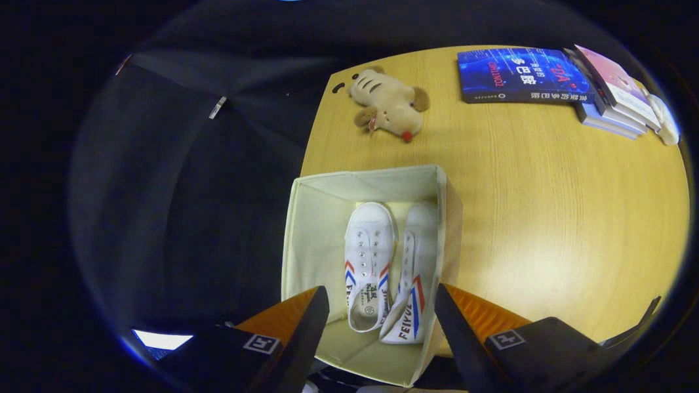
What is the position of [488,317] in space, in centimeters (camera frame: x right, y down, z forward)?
(7.1, 7.4, 7.9)

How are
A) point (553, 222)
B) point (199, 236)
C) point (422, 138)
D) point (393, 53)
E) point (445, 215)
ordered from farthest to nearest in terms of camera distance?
point (199, 236) → point (393, 53) → point (422, 138) → point (553, 222) → point (445, 215)

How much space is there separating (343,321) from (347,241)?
181mm

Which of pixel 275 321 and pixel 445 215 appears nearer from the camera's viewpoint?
pixel 275 321

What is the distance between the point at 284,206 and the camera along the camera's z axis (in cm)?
103.3

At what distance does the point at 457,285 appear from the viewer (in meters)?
0.288

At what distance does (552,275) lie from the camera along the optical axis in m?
0.194

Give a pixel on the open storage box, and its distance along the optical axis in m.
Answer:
(305, 225), 0.304 m

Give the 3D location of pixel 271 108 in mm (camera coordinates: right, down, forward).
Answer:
(-394, -489, 927)

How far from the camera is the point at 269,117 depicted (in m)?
0.961

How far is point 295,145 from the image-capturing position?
110.6 cm

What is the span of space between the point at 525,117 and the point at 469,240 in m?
0.286

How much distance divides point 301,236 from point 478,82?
441 mm

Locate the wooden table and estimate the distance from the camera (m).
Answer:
(547,225), 0.222 m

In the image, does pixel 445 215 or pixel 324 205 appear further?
pixel 324 205

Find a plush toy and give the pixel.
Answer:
[387,107]

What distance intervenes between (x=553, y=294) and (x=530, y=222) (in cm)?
14.6

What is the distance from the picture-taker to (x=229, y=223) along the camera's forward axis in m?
0.821

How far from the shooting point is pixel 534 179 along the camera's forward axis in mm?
250

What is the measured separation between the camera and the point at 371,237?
343 millimetres
